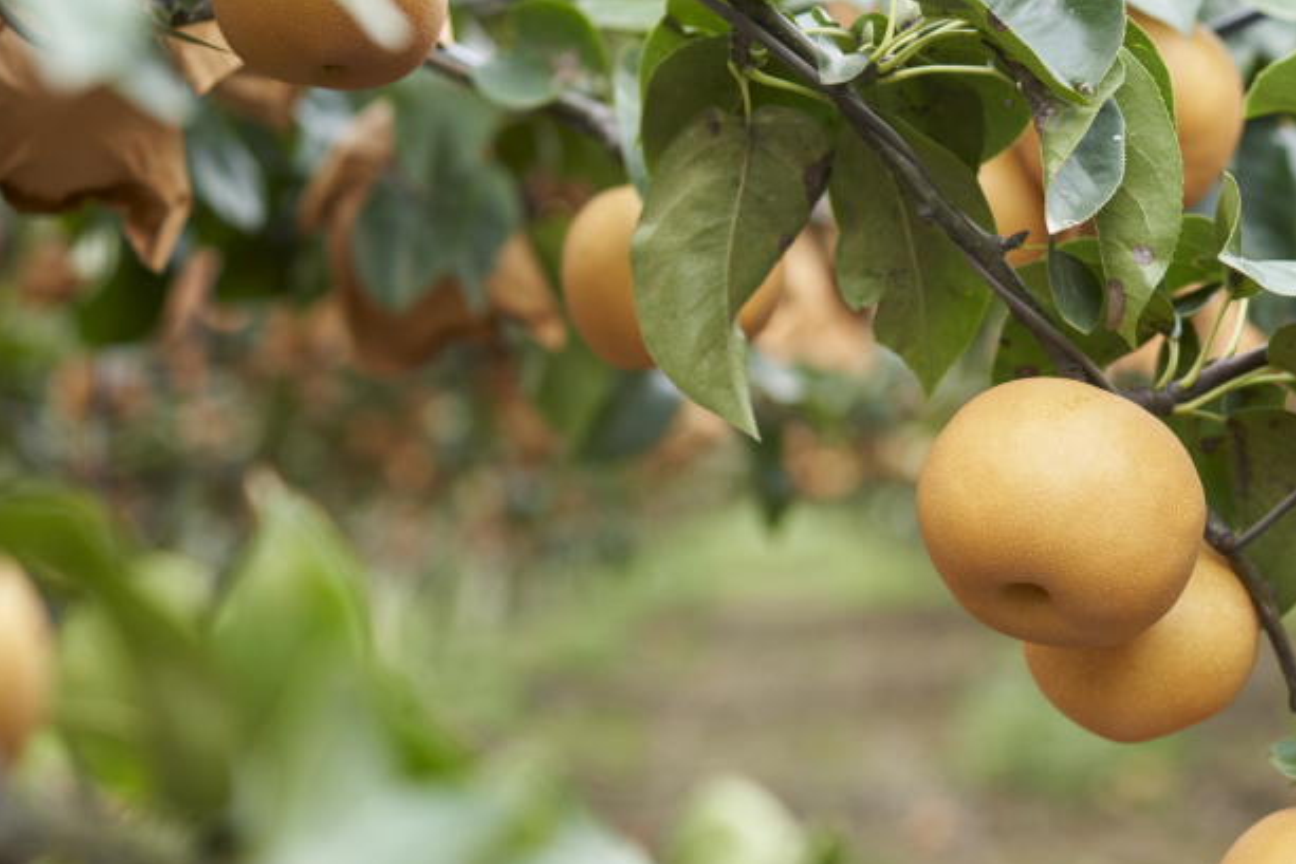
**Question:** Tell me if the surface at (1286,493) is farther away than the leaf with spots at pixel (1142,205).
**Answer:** Yes

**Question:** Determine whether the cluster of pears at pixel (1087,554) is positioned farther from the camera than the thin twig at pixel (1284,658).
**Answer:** No

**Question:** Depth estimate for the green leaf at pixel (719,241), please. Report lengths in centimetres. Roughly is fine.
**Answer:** 52

